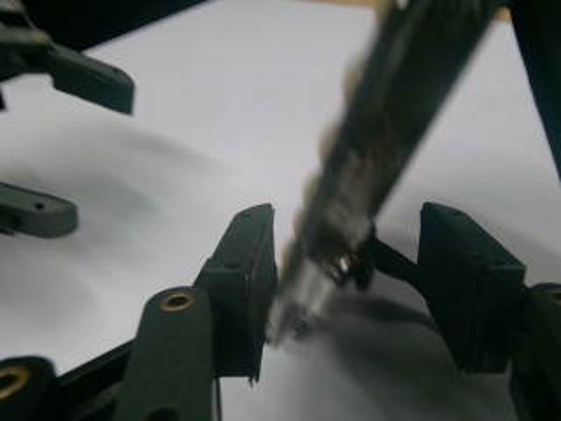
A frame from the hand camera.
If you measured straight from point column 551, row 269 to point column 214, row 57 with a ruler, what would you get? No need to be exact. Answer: Approx. 13in.
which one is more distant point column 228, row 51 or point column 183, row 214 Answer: Point column 228, row 51.
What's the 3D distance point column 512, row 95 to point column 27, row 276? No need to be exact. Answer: Approx. 12in.
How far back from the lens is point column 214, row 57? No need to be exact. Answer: Approx. 14in.
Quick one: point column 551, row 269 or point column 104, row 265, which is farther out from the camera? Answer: Point column 104, row 265.
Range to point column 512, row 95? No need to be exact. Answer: Approx. 9in.
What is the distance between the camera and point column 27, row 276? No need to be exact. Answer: Approx. 8in.
